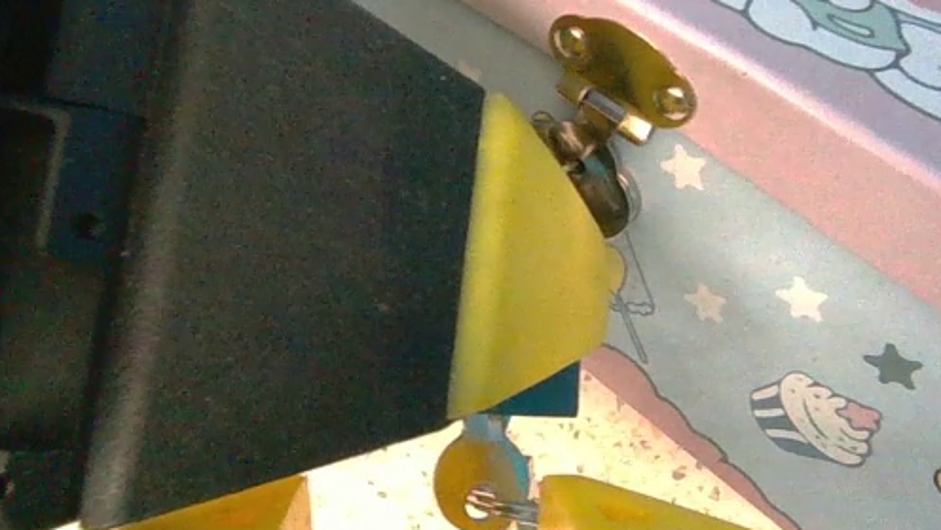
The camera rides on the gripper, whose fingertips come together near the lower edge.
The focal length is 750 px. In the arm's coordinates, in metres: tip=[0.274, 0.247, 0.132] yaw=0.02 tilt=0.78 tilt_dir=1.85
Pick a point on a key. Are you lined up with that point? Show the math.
Key: at (471, 487)
Where the gripper would land if lowered vertically: (449, 504)
Gap right in the image ≈ 0.003 m
Gap up in the image ≈ 0.002 m
Image right, in the arm's axes = (cos(yaw), sin(yaw)) = (cos(0.02), sin(0.02)) = (1.000, 0.020)
Image up, in the arm's axes = (-sin(yaw), cos(yaw)) = (-0.020, 1.000)
Move = gap right × image right + gap up × image up = 0.003 × (1.000, 0.020) + 0.002 × (-0.020, 1.000) = (0.003, 0.002) m
New position = tip + move = (0.274, 0.247) + (0.003, 0.002) = (0.277, 0.249) m
Length of the move = √(0.003² + 0.002²) = 0.004 m
Lined up (within 0.02 m)? 0.004 < 0.02, so yes
